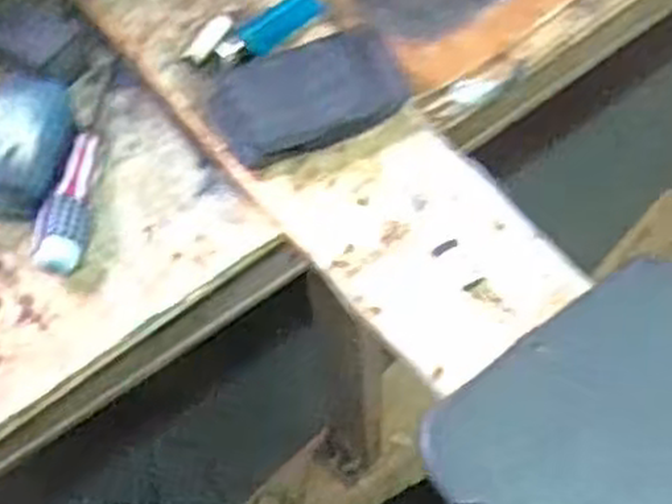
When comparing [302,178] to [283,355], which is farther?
[283,355]

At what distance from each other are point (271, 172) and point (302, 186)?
0.024 m

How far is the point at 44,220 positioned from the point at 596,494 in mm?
368

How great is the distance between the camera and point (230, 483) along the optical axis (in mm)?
1316

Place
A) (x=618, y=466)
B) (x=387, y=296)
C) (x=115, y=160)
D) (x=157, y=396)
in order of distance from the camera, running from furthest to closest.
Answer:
(x=157, y=396) > (x=115, y=160) > (x=387, y=296) > (x=618, y=466)

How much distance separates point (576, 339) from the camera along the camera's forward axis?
516 millimetres

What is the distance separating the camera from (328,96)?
57.6 centimetres

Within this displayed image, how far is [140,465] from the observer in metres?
1.277

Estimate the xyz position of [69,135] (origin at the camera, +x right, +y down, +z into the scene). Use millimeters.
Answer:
(-175, -77, 597)

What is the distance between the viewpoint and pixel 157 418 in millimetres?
1293

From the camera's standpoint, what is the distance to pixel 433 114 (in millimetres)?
633

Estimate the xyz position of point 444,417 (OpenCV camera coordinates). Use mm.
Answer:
(61, 93, 497)

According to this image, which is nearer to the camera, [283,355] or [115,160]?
[115,160]

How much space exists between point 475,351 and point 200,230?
0.198m

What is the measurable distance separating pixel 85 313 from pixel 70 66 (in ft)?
0.619

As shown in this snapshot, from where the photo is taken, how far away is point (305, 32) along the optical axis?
644 millimetres

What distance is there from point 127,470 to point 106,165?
0.770 m

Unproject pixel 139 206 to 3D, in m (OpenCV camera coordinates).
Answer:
(-0.130, -0.030, 0.598)

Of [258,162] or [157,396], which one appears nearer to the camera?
[258,162]

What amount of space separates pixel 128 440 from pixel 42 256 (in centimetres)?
77.5

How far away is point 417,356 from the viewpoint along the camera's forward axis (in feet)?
1.726

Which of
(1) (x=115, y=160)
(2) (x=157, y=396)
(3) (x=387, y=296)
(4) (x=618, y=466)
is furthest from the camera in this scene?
(2) (x=157, y=396)

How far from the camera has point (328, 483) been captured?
4.370 ft
